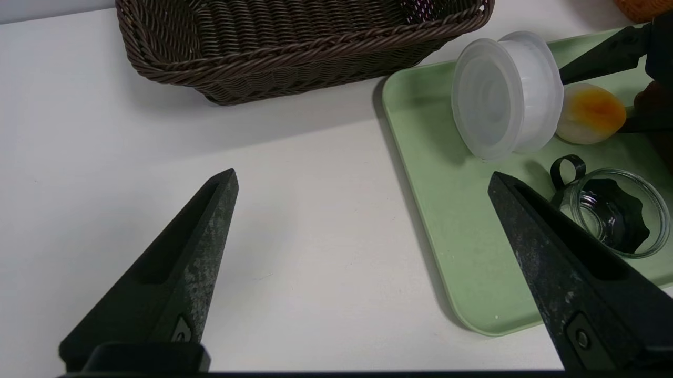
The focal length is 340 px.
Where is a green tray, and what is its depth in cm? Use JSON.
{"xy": [449, 175], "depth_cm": 33.3}
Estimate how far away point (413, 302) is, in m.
0.295
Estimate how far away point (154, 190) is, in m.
0.323
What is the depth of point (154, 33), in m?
0.278
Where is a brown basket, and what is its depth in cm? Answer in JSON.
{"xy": [347, 51], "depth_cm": 26.1}
